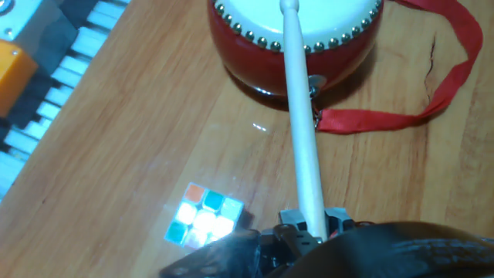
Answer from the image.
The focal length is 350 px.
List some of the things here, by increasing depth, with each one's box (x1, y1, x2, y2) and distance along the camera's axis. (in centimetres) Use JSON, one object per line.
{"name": "red drum", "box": [208, 0, 384, 97], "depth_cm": 28.5}
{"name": "rubik's cube", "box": [164, 184, 244, 249], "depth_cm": 30.9}
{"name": "red ribbon", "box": [318, 0, 483, 134], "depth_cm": 41.4}

